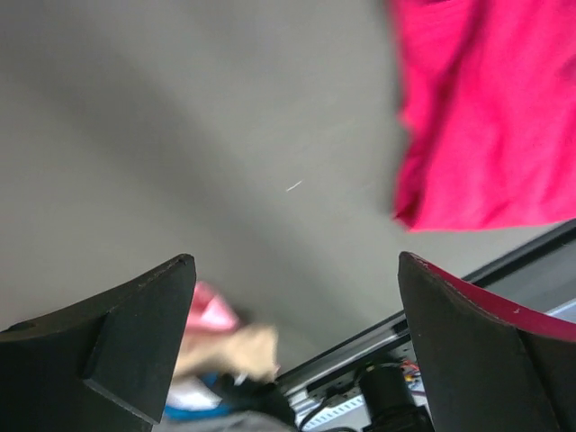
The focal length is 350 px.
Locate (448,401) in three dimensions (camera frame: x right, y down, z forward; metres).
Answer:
(0.044, 0.053, 0.099)

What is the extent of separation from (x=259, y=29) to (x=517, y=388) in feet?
0.705

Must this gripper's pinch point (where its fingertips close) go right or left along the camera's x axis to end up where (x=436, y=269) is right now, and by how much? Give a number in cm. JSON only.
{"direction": "right", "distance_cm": 4.8}

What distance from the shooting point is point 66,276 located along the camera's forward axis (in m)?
0.299

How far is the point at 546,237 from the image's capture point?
0.382 meters

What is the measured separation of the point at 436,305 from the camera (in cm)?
10.7

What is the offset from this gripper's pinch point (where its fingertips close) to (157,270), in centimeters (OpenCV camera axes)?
(-4.7, -0.1, -3.0)

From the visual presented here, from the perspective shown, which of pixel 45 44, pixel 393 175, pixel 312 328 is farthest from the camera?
pixel 312 328

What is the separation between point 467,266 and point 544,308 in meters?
0.165

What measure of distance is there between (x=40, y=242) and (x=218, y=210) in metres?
0.142

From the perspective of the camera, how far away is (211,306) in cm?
31.7

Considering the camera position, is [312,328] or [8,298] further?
[312,328]

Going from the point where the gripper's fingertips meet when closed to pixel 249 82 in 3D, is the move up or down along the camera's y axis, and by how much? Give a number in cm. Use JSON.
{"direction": "up", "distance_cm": 10.7}

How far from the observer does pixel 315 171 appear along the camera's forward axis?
10.97 inches

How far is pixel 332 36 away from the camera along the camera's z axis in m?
0.221

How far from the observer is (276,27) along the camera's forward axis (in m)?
0.212

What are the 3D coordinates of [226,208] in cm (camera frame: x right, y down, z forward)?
(-5.4, -0.7, 28.5)

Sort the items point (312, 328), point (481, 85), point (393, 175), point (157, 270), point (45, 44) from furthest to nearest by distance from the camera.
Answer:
point (312, 328), point (393, 175), point (481, 85), point (45, 44), point (157, 270)

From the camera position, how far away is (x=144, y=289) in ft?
0.334

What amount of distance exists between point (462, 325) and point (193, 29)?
0.207 metres

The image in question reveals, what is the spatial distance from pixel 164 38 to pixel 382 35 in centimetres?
13.5

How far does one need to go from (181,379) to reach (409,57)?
0.322 meters

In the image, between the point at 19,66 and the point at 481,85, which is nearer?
the point at 19,66

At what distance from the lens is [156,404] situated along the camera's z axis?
0.110 metres

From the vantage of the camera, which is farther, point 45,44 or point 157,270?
point 45,44

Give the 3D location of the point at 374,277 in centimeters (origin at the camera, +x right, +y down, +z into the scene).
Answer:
(8.6, 6.4, 37.0)

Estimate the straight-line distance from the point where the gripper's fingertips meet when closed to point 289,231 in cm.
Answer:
16.2
